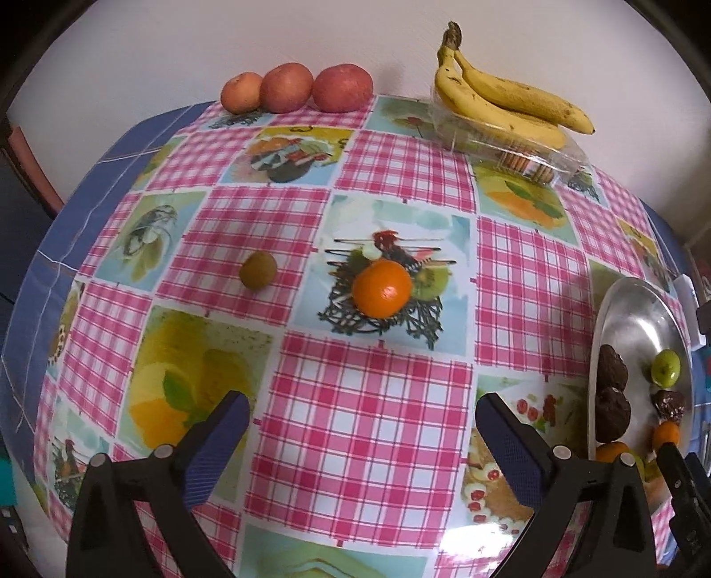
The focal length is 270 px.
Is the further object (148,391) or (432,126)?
(432,126)

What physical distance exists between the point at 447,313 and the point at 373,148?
18.6 cm

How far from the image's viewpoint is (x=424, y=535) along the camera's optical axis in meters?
0.120

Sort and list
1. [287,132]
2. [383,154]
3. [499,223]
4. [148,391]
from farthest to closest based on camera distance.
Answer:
[287,132], [383,154], [499,223], [148,391]

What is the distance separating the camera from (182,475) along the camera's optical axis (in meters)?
0.055

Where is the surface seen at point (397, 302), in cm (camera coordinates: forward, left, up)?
(15.3, -2.1, 0.6)

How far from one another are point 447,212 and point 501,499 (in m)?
0.217

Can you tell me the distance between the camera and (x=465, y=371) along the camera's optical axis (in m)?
0.161

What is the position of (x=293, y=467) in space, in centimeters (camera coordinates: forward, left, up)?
(13.7, 3.9, -8.9)

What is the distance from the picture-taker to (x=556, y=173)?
0.216 m

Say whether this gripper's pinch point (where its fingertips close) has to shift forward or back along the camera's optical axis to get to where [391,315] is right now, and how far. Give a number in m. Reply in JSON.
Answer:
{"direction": "forward", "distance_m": 0.029}

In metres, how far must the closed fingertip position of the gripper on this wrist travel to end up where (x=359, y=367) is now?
0.032

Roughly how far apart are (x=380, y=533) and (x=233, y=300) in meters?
0.180

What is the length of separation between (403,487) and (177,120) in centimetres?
59.6

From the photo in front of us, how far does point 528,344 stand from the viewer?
0.168m

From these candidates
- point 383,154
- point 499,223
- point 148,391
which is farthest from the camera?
point 383,154

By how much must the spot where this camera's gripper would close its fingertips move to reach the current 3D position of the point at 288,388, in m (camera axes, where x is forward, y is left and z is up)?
(0.026, 0.043, -0.011)

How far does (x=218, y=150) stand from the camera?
9.79 inches

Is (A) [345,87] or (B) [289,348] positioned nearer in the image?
(B) [289,348]

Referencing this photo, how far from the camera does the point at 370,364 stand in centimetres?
16.3

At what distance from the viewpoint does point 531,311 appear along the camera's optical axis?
0.177 meters

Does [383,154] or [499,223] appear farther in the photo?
[383,154]

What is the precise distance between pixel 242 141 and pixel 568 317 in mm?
379

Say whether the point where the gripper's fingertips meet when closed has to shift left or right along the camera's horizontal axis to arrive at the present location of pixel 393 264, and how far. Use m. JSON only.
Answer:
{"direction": "right", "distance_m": 0.020}

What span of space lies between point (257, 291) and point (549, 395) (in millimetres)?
220

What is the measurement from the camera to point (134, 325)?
0.548 ft

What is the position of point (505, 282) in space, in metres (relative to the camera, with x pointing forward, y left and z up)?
(0.185, -0.110, 0.023)
